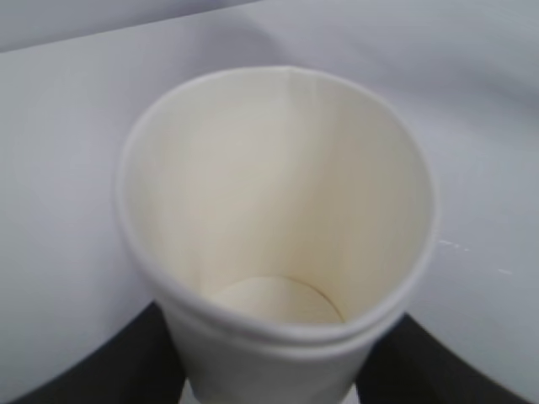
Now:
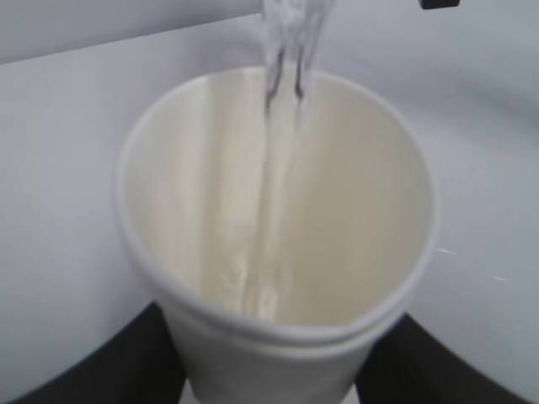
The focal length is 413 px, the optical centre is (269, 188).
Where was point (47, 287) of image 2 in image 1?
[47, 273]
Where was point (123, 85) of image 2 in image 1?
[123, 71]
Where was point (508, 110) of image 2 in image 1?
[513, 97]
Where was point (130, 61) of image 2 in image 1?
[130, 47]
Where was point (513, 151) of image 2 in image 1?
[518, 139]
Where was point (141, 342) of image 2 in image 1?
on the gripper
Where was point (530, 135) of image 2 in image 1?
[535, 123]
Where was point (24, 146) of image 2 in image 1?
[24, 133]
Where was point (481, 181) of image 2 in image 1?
[485, 168]
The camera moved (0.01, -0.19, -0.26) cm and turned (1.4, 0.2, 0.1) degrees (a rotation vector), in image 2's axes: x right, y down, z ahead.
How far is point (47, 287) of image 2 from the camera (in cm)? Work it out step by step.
In image 1: (47, 273)
Lens distortion: small
Without the rotation = (47, 273) rotated by (-1.4, -0.2, -0.1) degrees = (44, 284)
Disparity in x = 44 − 47 = -3 px, too small to triangulate
Depth by eye ≈ 19.3 cm
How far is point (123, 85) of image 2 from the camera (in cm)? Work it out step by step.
In image 1: (123, 71)
Lens distortion: small
Without the rotation = (123, 71) rotated by (-1.4, -0.2, -0.1) degrees = (122, 82)
Disparity in y = 82 − 85 = -3 px, too small to triangulate
Depth by eye ≈ 32.0 cm
